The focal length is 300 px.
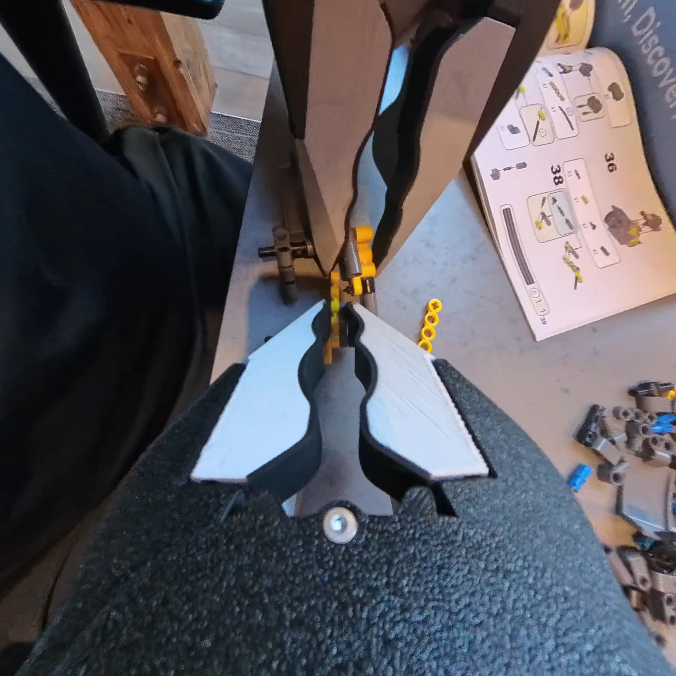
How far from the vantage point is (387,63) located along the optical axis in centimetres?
9.2

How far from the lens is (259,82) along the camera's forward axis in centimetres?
94.9

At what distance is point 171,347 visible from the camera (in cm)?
21.7

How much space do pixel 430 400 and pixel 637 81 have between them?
10.83 inches

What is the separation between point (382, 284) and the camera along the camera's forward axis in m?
0.17

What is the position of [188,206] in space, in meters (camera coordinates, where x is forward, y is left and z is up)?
(0.260, 0.130, 0.115)

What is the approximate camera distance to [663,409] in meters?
0.16

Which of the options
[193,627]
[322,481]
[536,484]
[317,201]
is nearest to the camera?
[193,627]

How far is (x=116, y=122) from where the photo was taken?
2.890ft

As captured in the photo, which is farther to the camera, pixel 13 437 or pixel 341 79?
pixel 13 437

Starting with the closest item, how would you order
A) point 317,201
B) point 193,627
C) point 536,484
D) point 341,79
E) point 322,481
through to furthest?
point 193,627, point 536,484, point 341,79, point 317,201, point 322,481

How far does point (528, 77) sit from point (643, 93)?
0.08 meters

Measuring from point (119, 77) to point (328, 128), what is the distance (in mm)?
1028

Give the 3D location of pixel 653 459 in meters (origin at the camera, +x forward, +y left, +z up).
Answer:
(0.155, -0.167, -0.064)

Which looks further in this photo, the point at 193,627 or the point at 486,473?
the point at 486,473

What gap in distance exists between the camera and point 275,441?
0.07 metres

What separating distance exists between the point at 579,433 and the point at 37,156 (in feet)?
0.99

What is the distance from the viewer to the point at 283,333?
0.365 feet

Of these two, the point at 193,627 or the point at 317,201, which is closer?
the point at 193,627

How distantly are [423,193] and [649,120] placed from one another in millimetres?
197

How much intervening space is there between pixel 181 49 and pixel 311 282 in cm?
93.2

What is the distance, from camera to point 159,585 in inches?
1.78

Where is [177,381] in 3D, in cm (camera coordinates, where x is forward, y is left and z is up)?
(22.8, 12.1, -3.3)
